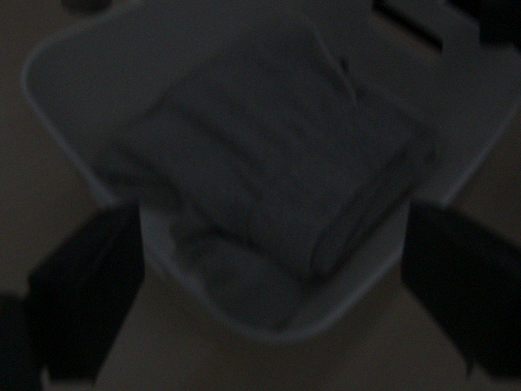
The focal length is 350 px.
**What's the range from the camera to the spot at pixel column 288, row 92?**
About 27.3 centimetres

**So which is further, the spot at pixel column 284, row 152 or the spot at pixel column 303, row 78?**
The spot at pixel column 303, row 78

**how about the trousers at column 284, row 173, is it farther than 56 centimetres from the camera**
No

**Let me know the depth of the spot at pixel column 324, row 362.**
About 21.6 centimetres

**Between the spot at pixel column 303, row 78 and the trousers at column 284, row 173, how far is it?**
About 9.3 centimetres

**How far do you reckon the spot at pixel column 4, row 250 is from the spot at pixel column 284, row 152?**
About 19.0 centimetres

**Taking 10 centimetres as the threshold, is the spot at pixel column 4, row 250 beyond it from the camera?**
Yes

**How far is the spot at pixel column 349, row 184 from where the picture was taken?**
About 23.1 centimetres

